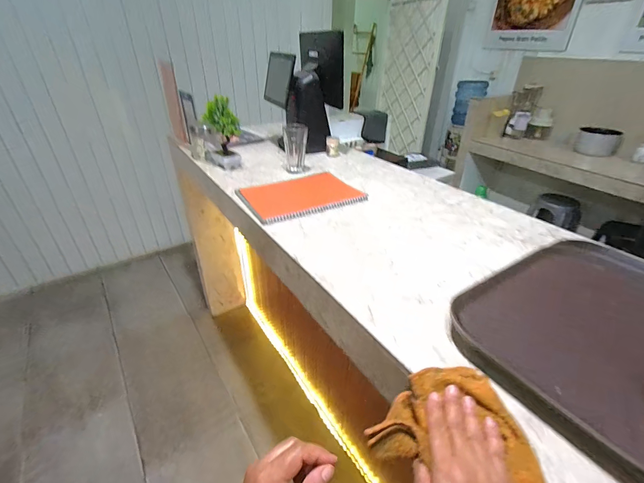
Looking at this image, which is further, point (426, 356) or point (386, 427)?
point (426, 356)

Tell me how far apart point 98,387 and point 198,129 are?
1576mm

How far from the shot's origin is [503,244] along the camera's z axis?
71.4 centimetres

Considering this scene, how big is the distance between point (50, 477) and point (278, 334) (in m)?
1.175

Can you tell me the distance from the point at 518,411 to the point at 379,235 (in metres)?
0.433

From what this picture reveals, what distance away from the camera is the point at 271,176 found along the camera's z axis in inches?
41.48

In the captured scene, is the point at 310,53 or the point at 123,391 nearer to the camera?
the point at 310,53

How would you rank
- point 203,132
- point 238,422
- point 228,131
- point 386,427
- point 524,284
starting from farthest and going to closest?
point 238,422 > point 203,132 > point 228,131 > point 524,284 > point 386,427

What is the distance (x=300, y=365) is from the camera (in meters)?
1.768

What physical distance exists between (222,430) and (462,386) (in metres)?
1.535

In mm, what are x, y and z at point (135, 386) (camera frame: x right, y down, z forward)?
(-1040, 809, 1753)

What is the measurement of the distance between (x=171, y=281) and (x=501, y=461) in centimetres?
253.0

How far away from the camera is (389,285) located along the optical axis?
57.9 cm

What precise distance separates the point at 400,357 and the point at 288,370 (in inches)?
59.53

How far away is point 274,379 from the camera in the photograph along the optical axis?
1781mm

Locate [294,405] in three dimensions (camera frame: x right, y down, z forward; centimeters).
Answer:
(-14.5, 85.9, 164.6)

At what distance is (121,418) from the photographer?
1.614 metres

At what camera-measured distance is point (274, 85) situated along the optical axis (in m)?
1.303

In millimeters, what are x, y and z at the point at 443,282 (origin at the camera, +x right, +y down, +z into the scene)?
(231, 78, 600)

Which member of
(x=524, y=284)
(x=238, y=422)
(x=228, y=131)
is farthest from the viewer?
(x=238, y=422)

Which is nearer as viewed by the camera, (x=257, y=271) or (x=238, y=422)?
(x=238, y=422)

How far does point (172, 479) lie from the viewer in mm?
1398

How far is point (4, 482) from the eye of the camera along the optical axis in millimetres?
1394
